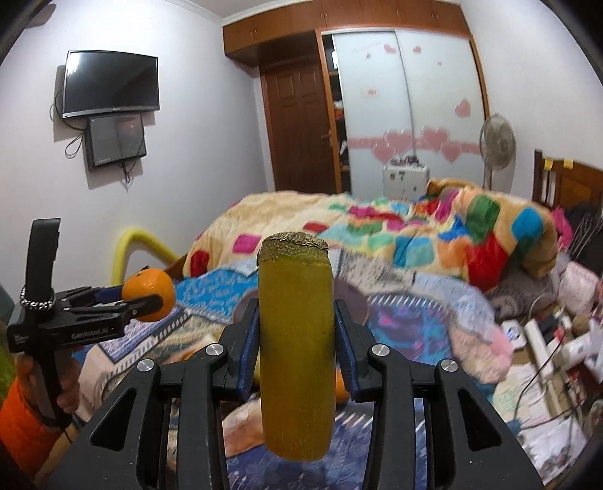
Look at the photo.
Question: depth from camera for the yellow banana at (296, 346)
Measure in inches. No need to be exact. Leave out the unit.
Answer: 4

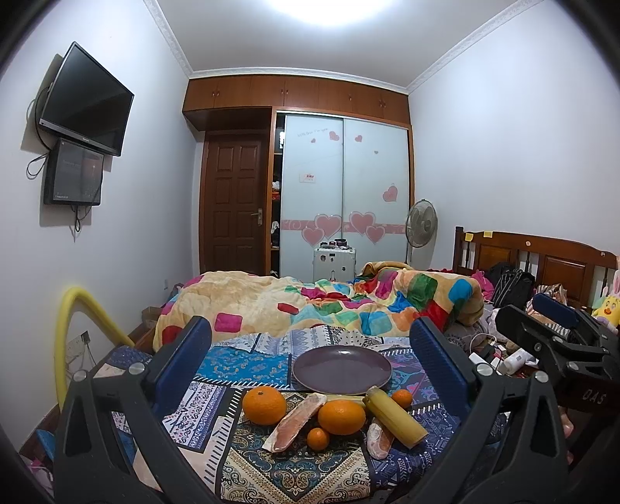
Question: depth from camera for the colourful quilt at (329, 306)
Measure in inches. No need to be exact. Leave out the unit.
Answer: 37

